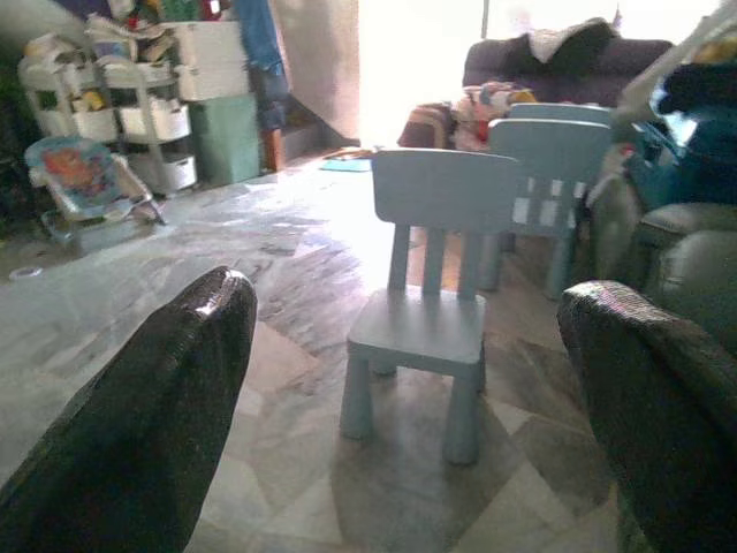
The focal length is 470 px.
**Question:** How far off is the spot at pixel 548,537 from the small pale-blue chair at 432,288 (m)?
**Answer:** approx. 0.556 m

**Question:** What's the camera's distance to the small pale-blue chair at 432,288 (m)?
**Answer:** approx. 1.128 m

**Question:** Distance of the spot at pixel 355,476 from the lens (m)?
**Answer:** approx. 1.004 m

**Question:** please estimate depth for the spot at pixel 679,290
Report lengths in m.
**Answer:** approx. 0.822 m

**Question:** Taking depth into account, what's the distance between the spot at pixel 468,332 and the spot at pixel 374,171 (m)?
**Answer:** approx. 0.421 m

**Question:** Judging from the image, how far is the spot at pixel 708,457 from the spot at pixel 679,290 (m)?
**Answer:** approx. 0.914 m

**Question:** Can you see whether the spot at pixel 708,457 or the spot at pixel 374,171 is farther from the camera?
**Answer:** the spot at pixel 374,171

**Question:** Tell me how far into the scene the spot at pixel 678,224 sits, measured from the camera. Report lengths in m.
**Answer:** approx. 0.932 m

